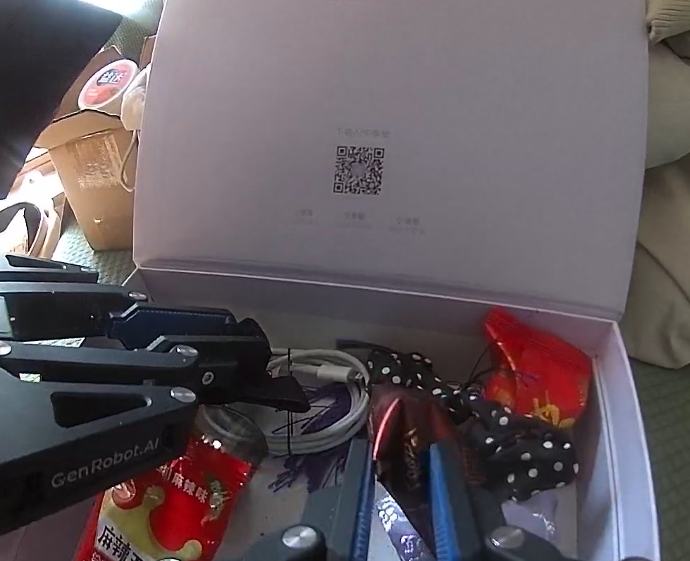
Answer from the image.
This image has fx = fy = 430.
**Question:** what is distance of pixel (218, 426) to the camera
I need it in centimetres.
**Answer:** 15.3 centimetres from the camera.

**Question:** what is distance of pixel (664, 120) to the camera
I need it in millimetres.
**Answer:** Pixel (664, 120) sits about 151 millimetres away.

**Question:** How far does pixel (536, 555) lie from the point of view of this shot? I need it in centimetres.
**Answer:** Around 6.1 centimetres.

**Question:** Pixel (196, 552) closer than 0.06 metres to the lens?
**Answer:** nope

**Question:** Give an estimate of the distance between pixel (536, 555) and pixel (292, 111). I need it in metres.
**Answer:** About 0.172 metres, straight-line.

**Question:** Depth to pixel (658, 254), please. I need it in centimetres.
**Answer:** The depth is 18.1 centimetres.

